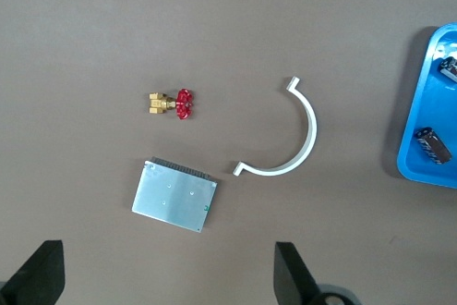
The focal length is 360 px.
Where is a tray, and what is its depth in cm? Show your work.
Position in the image: (450, 107)
Endpoints: (440, 28), (440, 185)
Size in the image = 185 - 28 = 157 px
Physical size ~ 26.0 cm
Distance from the camera = focal length * physical size / size in the image = 360 * 26.0 / 157 = 59.6 cm
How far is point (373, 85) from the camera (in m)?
0.612
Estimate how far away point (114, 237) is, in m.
0.687
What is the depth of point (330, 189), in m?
0.645
